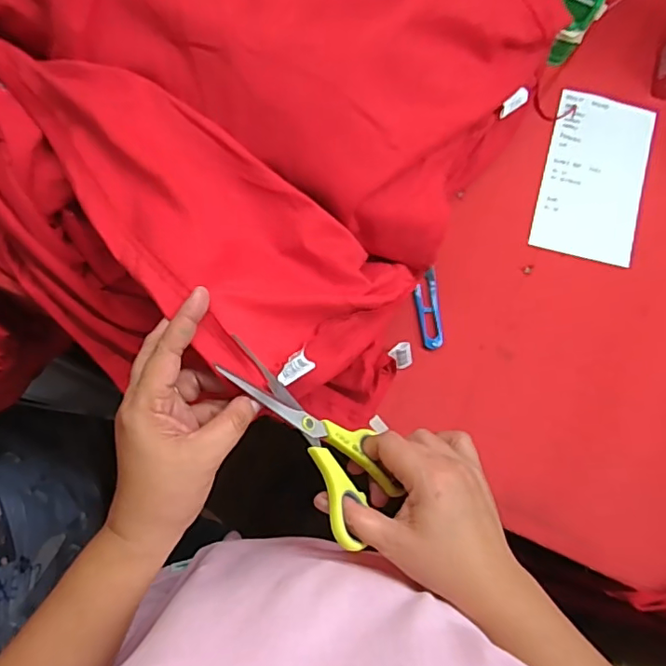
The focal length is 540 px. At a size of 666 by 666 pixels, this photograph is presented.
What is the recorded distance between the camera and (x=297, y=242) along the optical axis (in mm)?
472

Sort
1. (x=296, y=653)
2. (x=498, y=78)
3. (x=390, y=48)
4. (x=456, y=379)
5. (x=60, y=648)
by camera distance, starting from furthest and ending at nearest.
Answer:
(x=456, y=379)
(x=498, y=78)
(x=390, y=48)
(x=60, y=648)
(x=296, y=653)

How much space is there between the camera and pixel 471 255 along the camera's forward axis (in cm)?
58.9

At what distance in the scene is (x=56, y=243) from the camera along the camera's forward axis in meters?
0.50

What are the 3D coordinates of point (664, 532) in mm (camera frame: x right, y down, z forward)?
(365, 225, 605)

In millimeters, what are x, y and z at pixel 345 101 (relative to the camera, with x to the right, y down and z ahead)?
(7, -178, 453)

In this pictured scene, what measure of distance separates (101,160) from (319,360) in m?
0.25

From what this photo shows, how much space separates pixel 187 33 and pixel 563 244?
1.355ft

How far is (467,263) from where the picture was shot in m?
0.59

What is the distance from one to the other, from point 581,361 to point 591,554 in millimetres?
212

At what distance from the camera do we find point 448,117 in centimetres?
49.3

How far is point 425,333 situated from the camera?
0.57 meters

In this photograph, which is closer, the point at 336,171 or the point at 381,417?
the point at 336,171

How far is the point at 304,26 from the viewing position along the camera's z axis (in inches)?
17.61

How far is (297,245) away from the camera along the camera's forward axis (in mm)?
472

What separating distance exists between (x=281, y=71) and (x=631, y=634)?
83.7cm

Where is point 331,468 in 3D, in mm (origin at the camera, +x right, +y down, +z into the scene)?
(-3, 100, 382)

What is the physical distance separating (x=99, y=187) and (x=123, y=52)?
0.382 feet

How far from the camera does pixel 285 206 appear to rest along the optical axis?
0.47 metres

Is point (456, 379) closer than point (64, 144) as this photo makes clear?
No

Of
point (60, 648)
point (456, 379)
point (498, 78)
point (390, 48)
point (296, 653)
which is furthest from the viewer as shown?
point (456, 379)

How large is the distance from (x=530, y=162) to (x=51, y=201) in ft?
1.57

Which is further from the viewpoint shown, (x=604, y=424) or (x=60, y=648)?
(x=604, y=424)
